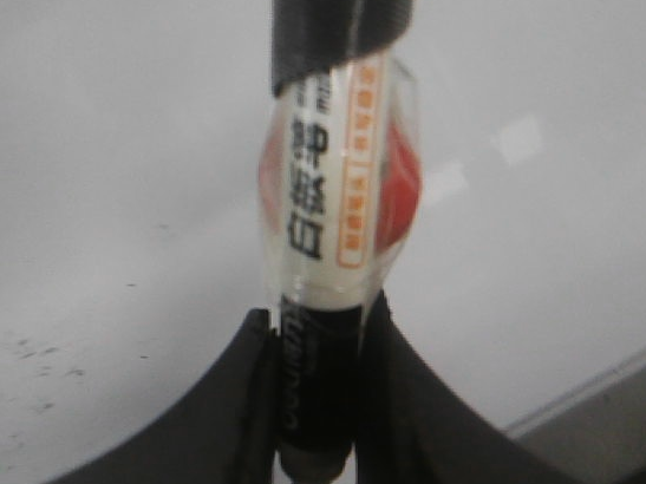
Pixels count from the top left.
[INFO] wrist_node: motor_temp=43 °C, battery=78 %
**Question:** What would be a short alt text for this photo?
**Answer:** Gripper holding a marker over a white surface

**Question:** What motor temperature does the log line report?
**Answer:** The log line reports a motor temperature of 43 °C.

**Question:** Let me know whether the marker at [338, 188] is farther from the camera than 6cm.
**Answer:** Yes

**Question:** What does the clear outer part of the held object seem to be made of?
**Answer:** It seems to be made of clear plastic.

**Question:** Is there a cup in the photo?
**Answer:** No, there isn't one.

